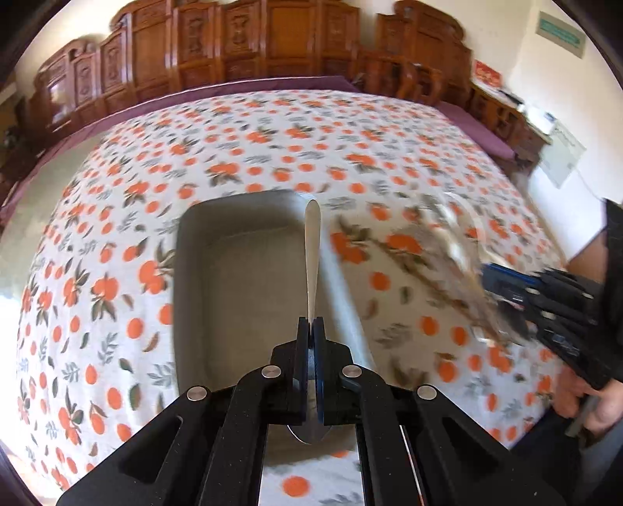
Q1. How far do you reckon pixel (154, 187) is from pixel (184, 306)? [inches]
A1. Straight line: 8.7 in.

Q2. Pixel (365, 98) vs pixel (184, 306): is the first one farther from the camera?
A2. yes

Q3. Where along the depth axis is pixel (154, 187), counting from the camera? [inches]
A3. Close to 10.9 in.

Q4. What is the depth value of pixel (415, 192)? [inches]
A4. That's 12.3 in.

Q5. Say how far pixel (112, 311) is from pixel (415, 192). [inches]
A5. roughly 16.1 in

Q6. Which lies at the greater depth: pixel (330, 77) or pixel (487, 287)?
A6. Pixel (330, 77) sits farther back.

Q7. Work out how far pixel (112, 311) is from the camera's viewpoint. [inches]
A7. I'd estimate 7.1 in.

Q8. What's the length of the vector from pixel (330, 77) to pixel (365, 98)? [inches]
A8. Straight line: 24.9 in.

